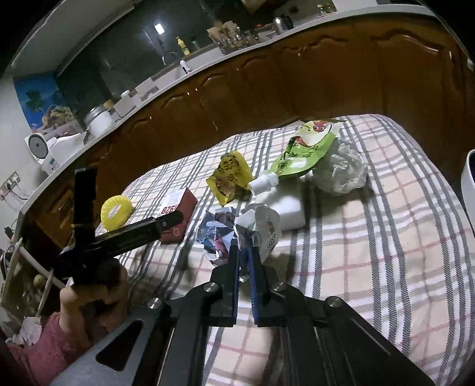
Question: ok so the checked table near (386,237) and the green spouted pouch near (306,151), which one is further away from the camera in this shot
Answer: It would be the green spouted pouch.

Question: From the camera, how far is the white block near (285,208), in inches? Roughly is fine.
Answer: Roughly 7 inches.

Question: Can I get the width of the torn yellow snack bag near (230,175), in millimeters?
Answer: Around 65 millimeters across.

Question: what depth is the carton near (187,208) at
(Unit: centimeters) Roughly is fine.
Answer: It's about 27 centimeters away.

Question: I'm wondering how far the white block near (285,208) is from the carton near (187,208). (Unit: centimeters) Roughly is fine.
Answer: It's about 16 centimeters.

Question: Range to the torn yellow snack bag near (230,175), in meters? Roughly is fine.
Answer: Estimated at 0.24 meters.

